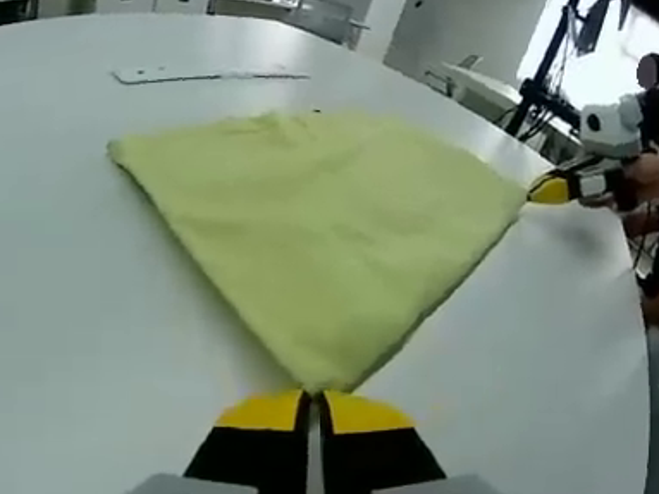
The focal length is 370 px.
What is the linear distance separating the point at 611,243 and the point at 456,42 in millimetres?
4796

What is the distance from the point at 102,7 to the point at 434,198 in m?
2.248

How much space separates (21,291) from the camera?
0.381ft

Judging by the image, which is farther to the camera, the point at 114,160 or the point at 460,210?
the point at 460,210

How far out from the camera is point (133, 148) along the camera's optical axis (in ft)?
0.701

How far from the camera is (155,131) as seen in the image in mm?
250

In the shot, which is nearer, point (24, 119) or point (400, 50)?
point (24, 119)

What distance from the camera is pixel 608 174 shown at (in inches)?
13.07

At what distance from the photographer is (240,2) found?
86.90 inches

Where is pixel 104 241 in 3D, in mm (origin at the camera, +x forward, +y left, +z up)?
(156, 112, 2)

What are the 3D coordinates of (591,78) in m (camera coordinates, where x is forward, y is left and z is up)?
(3.076, -3.097, 1.922)

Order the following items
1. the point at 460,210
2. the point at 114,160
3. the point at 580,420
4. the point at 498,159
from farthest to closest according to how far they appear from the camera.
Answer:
the point at 498,159 → the point at 460,210 → the point at 114,160 → the point at 580,420

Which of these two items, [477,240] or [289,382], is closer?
[289,382]

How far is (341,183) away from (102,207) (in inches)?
6.50

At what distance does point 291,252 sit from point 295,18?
9.850 feet

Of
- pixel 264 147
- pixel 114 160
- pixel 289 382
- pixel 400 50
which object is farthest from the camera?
pixel 400 50

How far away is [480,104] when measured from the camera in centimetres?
220.6

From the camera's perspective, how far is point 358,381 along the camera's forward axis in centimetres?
14.6

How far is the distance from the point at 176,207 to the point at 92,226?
48mm

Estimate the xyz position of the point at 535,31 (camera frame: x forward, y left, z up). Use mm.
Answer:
(3510, -2714, 2727)

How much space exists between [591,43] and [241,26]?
1.494 metres

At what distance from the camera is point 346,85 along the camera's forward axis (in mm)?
547

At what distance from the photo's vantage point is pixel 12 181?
0.520 ft
